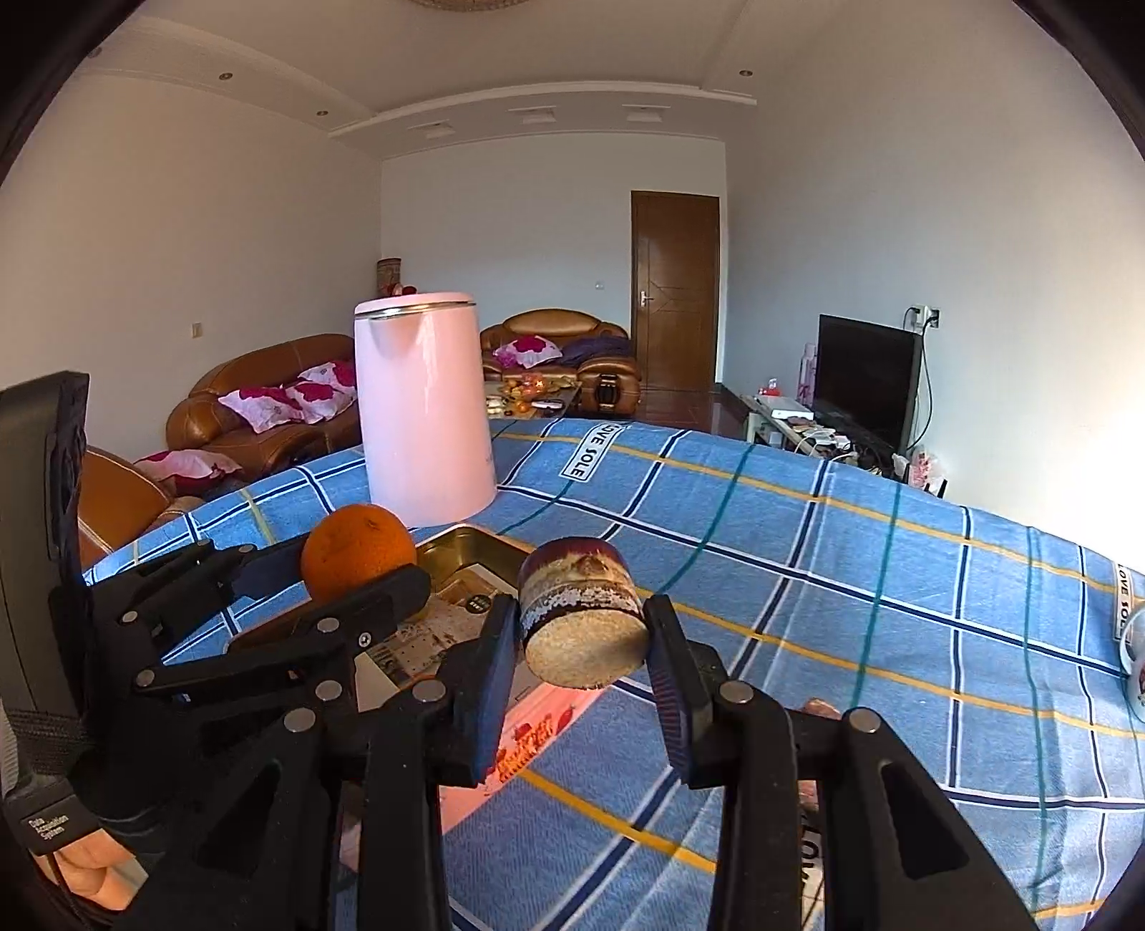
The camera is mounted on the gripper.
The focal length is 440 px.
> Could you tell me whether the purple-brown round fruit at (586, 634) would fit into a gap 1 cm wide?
no
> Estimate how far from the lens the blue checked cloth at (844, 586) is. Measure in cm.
29 cm
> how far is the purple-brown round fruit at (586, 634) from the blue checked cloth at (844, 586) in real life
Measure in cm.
28 cm
